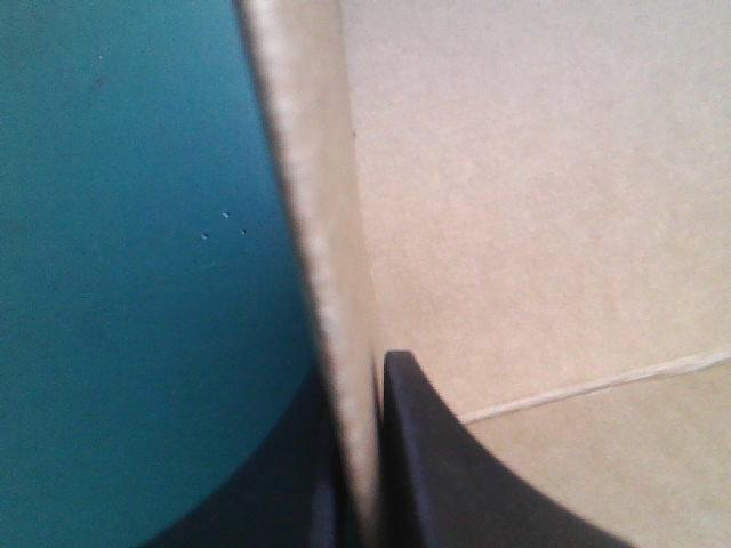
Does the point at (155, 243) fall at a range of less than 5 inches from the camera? No.
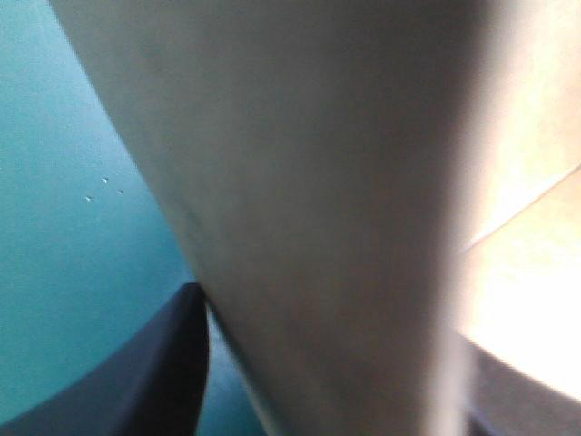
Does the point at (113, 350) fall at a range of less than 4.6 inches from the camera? No.
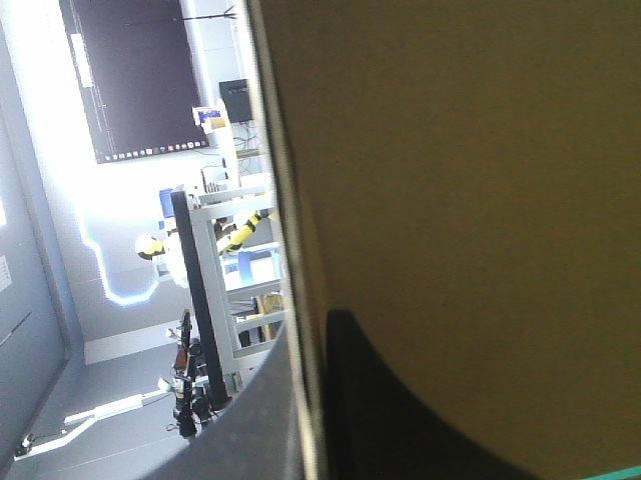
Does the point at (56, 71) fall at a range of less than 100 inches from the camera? No.
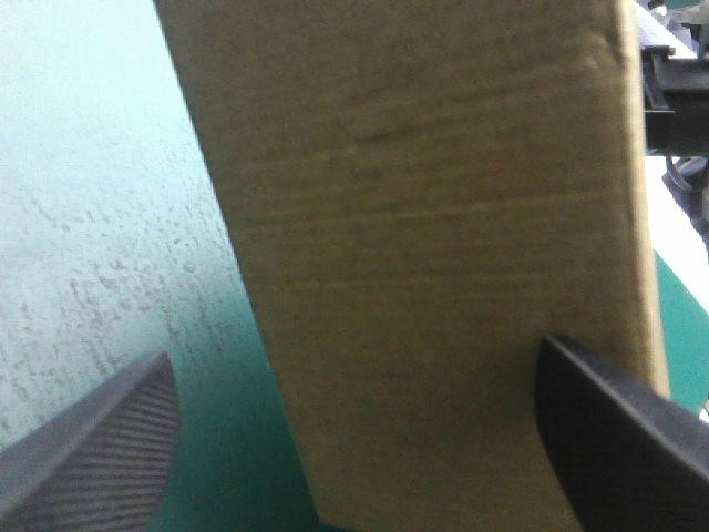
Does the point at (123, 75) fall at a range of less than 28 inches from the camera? Yes.
